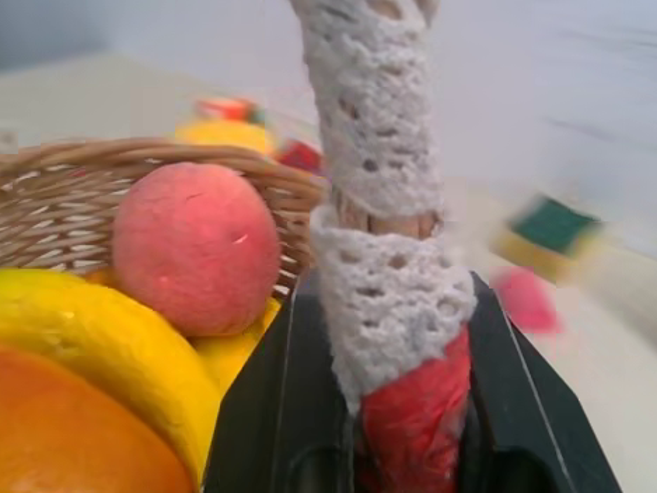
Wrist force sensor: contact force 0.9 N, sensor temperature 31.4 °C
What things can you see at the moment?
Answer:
I can see a white-and-red wrapped stick, dark gripper fingers, a wicker basket, a peach-like fruit, a yellow banana-like fruit, an orange fruit, a green-and-yellow sponge-like block and some blurry red, pink and yellow items.
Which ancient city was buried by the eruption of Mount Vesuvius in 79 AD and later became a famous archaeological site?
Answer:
Pompeii was buried by that eruption.
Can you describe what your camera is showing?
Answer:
A stick-like object wrapped in white, holey material with a red part at its lower end is held up close in front of a wicker basket of fruit, with a few blurry colourful items on a pale surface behind.
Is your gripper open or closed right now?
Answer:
Closed around an object
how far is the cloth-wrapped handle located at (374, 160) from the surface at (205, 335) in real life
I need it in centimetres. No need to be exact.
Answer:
Roughly 15cm.
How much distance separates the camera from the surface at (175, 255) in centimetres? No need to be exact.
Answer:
It's about 18cm away.
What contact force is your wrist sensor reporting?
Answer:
0.9 N
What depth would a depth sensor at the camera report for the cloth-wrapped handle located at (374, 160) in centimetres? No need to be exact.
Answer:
It's 6cm away.
